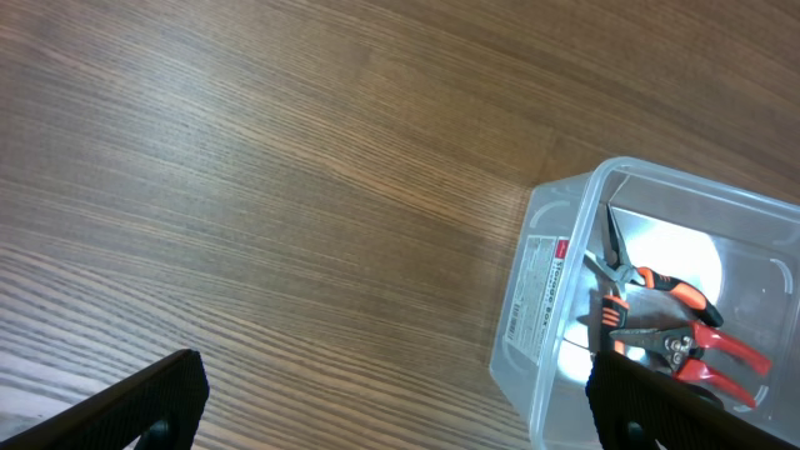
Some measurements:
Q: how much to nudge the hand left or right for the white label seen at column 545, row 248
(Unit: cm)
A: 9.8 centimetres right
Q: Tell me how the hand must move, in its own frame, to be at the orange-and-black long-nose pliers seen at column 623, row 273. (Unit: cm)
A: 18.2 centimetres right, 10.7 centimetres down, 20.9 centimetres forward
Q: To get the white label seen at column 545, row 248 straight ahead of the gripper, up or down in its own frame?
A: down
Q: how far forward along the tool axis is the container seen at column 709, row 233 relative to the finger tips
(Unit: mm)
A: about 249 millimetres
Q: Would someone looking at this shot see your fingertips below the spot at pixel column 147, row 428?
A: no
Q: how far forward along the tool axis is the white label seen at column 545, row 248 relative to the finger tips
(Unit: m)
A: about 0.168 metres
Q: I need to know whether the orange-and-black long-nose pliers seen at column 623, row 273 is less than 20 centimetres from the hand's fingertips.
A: no
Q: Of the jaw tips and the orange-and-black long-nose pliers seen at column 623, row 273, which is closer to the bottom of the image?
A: the jaw tips
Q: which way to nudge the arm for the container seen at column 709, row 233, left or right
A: right
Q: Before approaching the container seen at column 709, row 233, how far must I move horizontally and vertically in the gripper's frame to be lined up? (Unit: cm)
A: 27.5 centimetres right, 9.1 centimetres down
